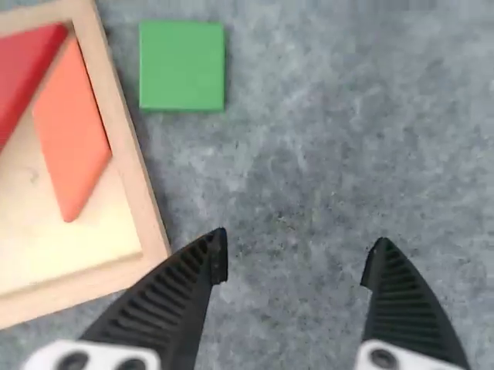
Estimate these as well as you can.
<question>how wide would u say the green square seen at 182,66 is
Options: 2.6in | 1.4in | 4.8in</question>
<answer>1.4in</answer>
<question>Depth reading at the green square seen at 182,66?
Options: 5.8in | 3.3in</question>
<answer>5.8in</answer>
